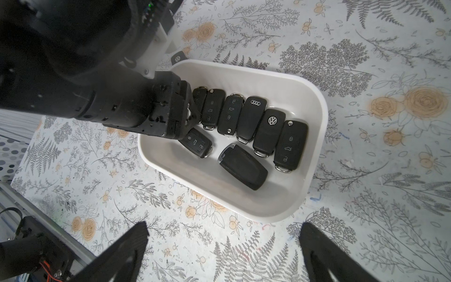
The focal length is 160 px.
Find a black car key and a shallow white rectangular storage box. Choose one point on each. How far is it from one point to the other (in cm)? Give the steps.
Black car key: pixel (235, 160), depth ≈ 23.8 cm
Shallow white rectangular storage box: pixel (295, 92), depth ≈ 20.4 cm
Gap in the image plane ≈ 11.3 cm
Depth gap = 23.8 - 20.4 = 3.4 cm
Distance = sqrt(gap in the image plane^2 + depth gap^2) = sqrt(11.3^2 + 3.4^2) = 11.8 cm
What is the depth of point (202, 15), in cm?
35.5
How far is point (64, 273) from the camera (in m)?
0.311
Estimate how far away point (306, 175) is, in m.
0.163
